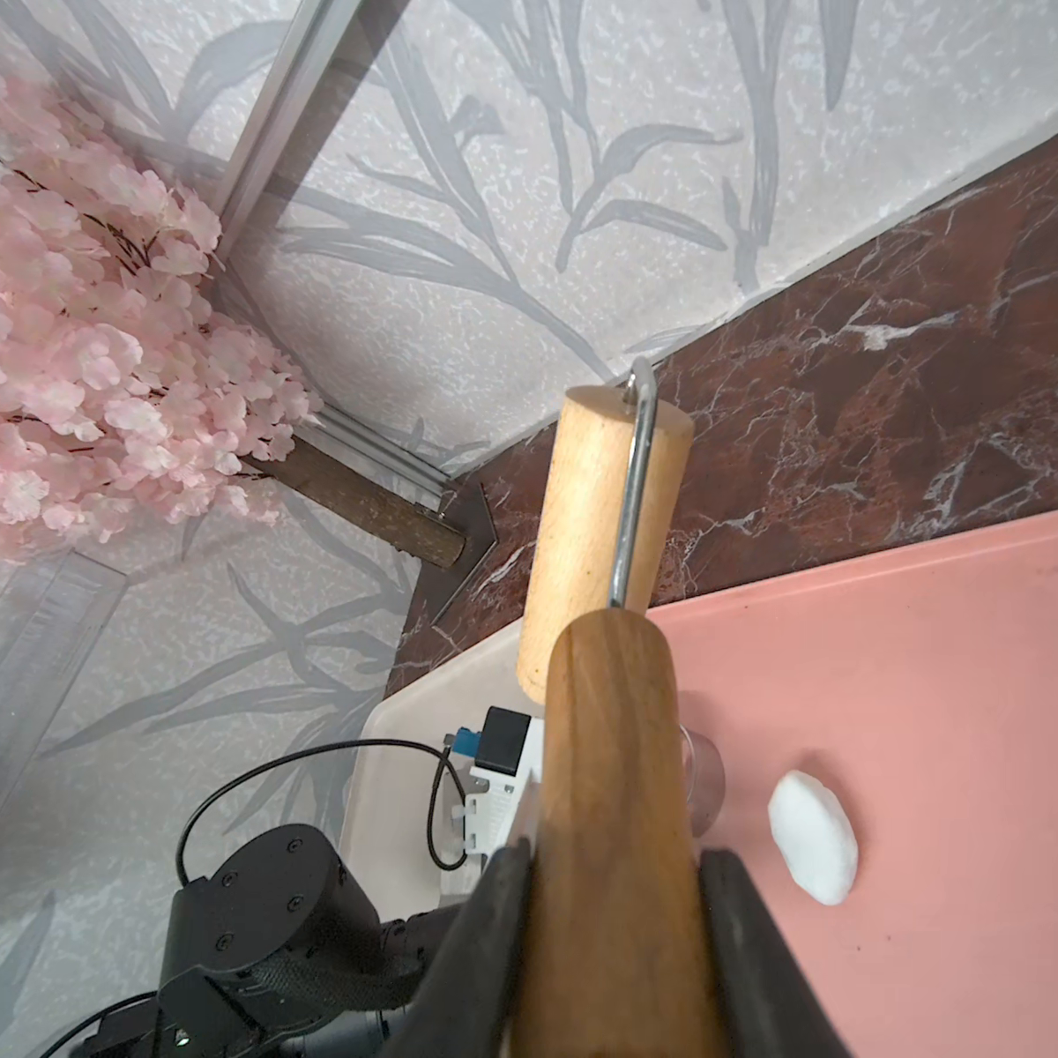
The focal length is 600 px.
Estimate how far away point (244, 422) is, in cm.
58.6
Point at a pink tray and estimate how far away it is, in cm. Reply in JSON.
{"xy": [997, 681], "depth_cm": 30.5}
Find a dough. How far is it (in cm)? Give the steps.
Position in the image: (809, 821)
Opposite edges: (782, 853), (848, 820)
Size in pixels = sqrt((848 - 782)^2 + (853 - 820)^2) = 74 px
Real size: about 3.9 cm
Distance from the camera = focal length * real size / size in pixels = 600 * 3.9 / 74 = 31.6 cm
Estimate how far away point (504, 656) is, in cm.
62.6
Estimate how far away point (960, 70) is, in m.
0.427
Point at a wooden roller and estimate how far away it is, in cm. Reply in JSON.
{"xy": [598, 416], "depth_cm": 14.9}
